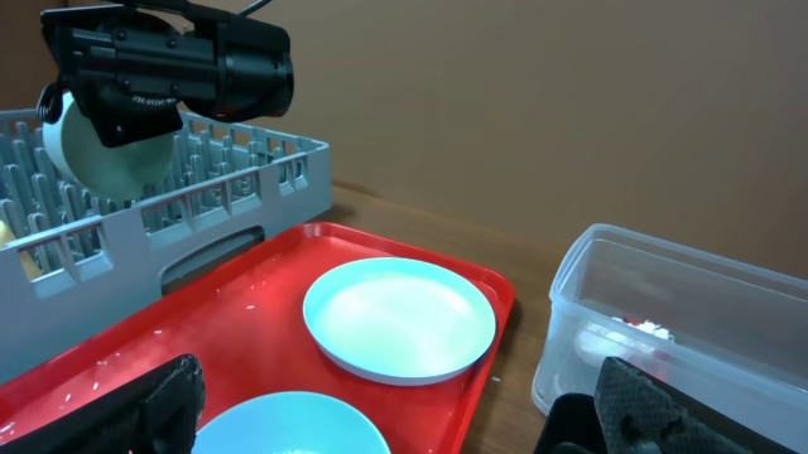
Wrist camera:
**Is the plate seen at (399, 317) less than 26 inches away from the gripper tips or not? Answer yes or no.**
Yes.

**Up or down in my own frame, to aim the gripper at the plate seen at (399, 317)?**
Down.

